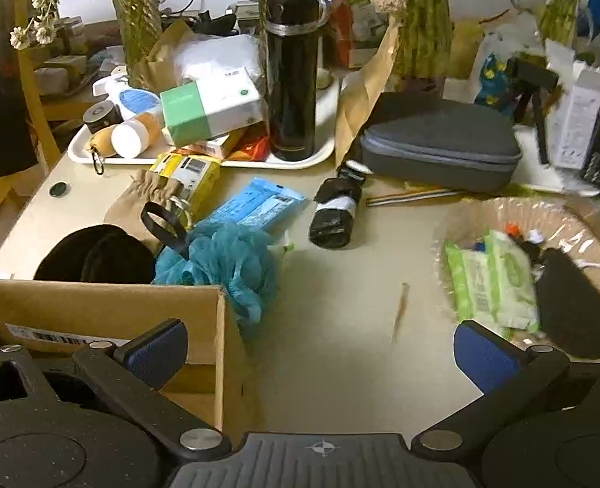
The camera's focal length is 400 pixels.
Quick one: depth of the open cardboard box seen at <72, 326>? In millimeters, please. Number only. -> 261
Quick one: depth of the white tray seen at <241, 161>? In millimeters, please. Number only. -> 559
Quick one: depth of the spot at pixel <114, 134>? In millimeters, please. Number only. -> 541
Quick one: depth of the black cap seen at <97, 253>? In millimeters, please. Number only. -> 349
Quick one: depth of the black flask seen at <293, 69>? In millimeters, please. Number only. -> 469
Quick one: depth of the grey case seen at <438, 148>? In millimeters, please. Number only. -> 463
